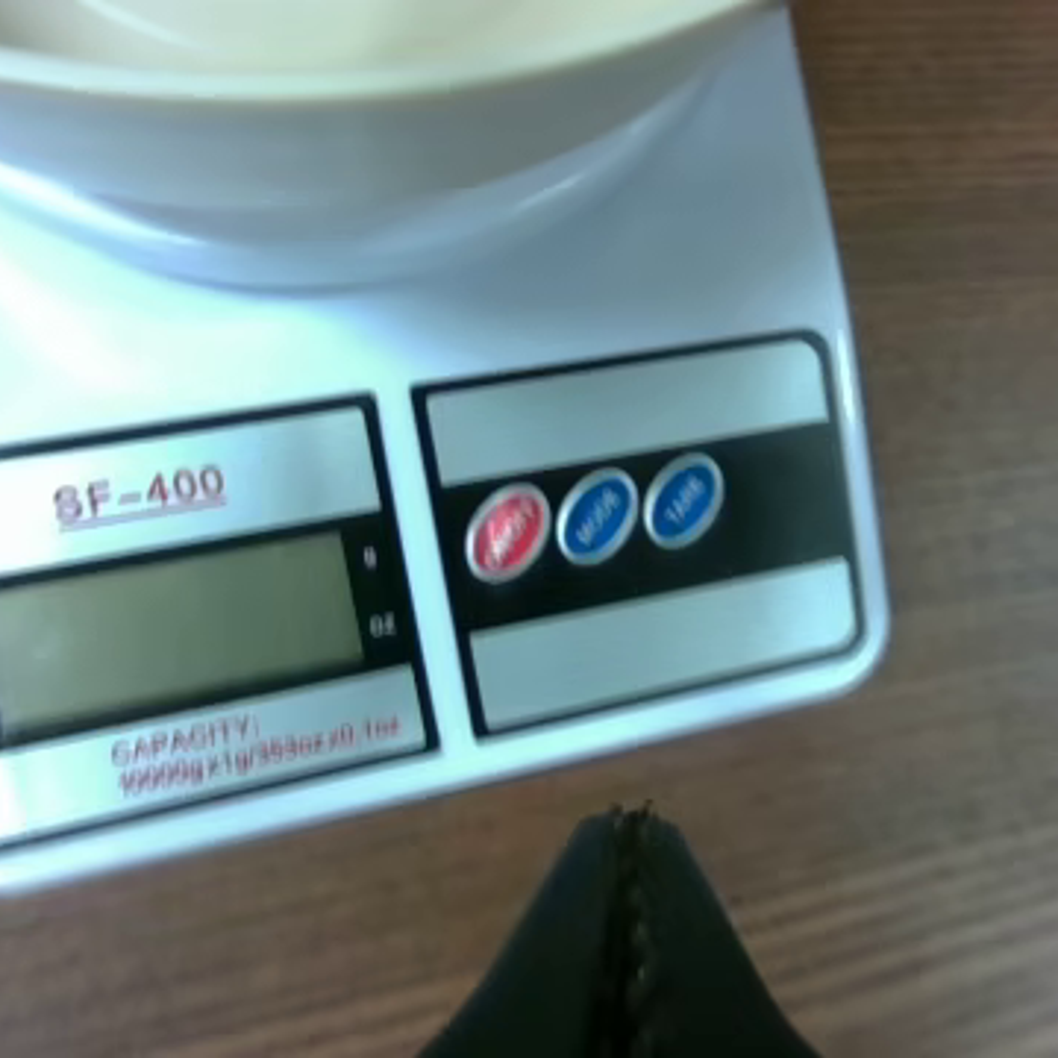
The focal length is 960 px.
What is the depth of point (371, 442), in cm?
14.1
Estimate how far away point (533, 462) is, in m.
0.148
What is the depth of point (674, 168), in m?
0.153
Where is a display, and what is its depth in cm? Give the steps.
Location: (183, 630)
Edge pixels: (154, 561), (180, 700)
Span in pixels = √((180 - 154)² + (700 - 561)²) = 141 px
Real span ≈ 2.0 cm
Depth = focal length · real span / span in pixels = 960 · 2.0 / 141 = 13.6 cm
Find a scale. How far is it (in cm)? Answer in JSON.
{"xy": [307, 556], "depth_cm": 14.0}
